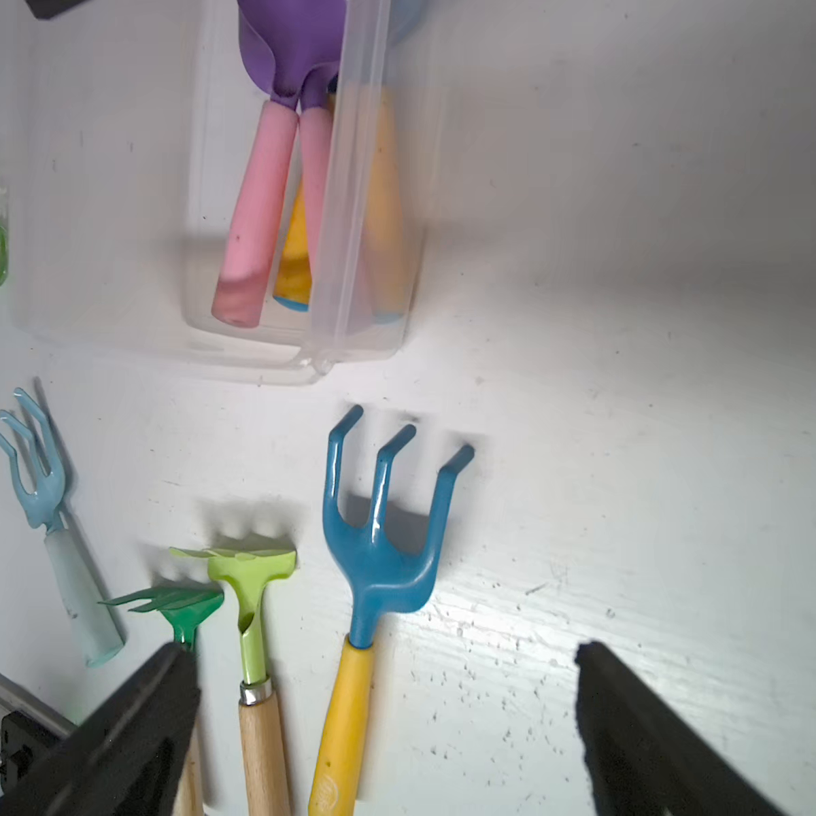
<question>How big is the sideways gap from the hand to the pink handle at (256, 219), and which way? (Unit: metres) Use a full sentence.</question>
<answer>To line the gripper up with the pink handle at (256, 219), it needs to move 0.06 m to the left.</answer>
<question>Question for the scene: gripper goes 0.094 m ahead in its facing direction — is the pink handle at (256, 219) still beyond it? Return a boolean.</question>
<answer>true</answer>
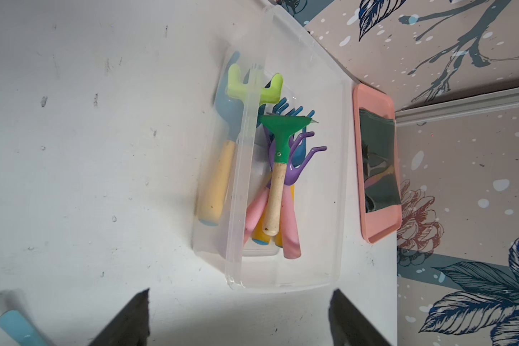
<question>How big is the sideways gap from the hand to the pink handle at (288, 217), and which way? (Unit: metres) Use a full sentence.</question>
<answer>To line the gripper up with the pink handle at (288, 217), it needs to move 0.07 m to the right.</answer>
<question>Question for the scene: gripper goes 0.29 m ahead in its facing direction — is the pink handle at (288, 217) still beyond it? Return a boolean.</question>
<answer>false</answer>
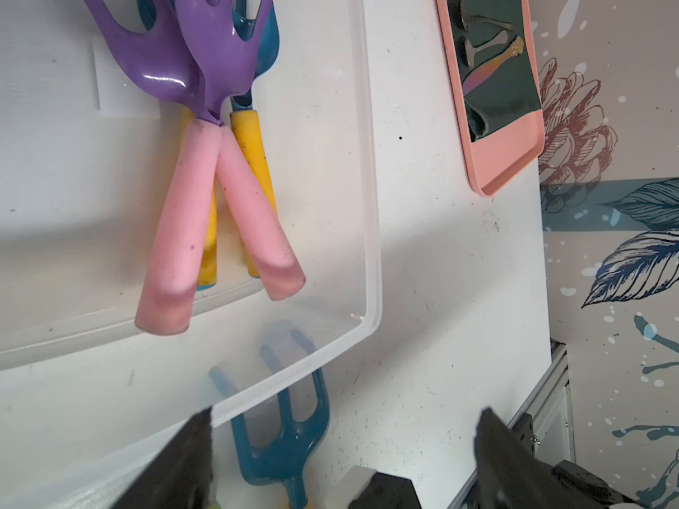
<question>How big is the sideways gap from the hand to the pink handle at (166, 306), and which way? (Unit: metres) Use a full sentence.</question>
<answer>To line the gripper up with the pink handle at (166, 306), it needs to move 0.09 m to the left.</answer>
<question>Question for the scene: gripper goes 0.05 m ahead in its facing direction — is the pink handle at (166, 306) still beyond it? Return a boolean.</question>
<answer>true</answer>
